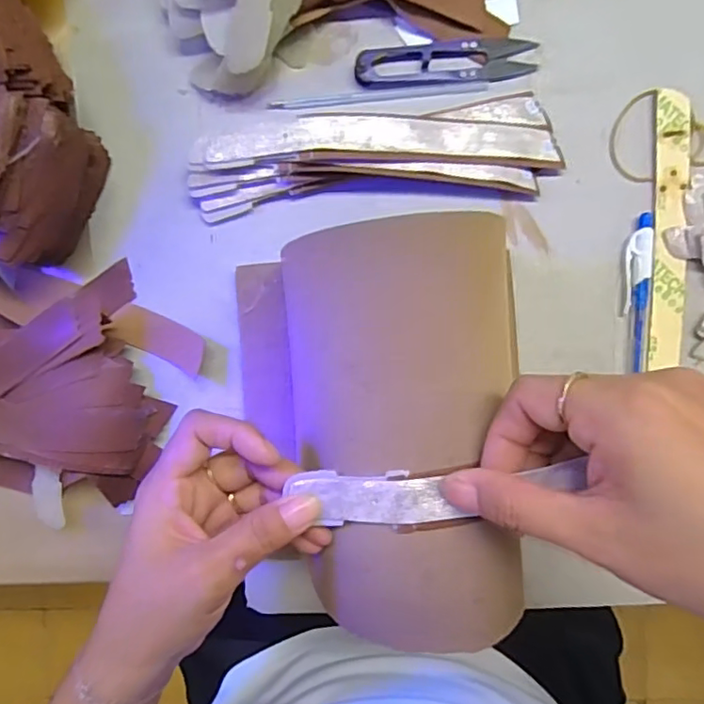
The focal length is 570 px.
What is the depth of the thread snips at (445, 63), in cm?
32.8
